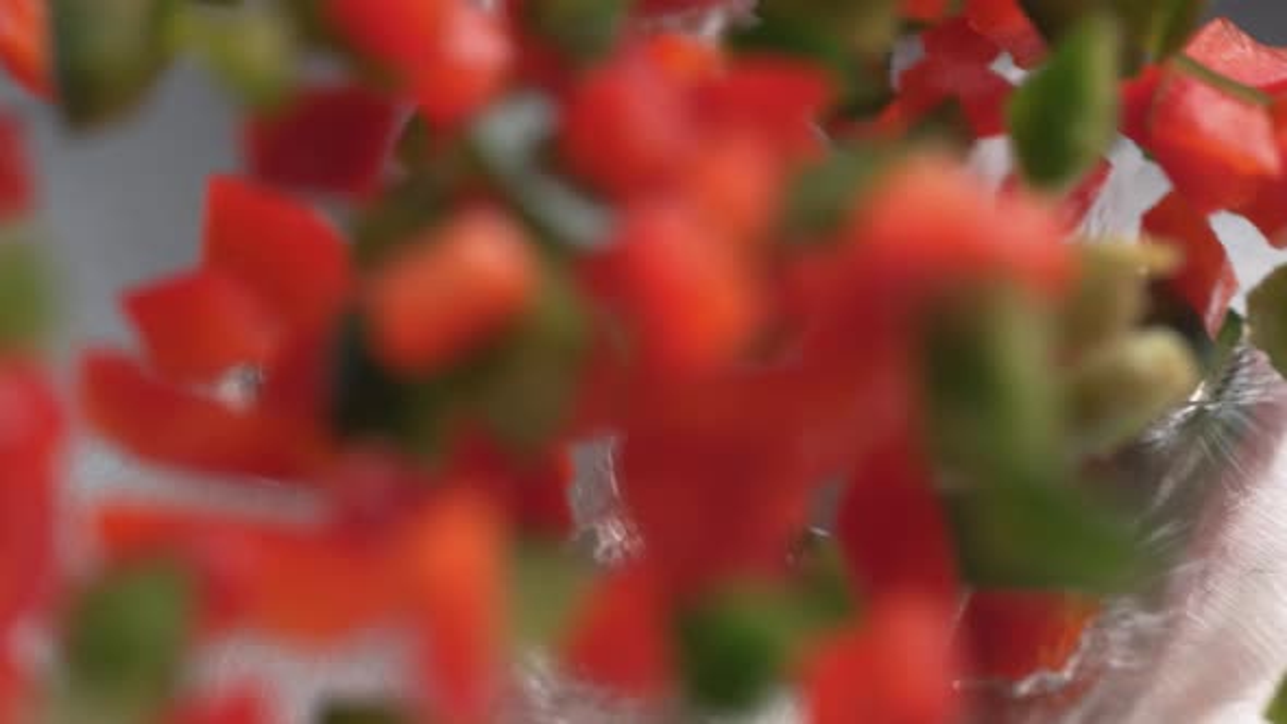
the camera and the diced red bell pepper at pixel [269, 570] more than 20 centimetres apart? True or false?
false

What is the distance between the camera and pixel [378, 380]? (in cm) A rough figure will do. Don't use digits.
fourteen centimetres

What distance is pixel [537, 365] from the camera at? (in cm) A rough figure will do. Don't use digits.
fourteen centimetres

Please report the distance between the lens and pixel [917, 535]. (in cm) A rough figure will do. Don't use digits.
fifteen centimetres

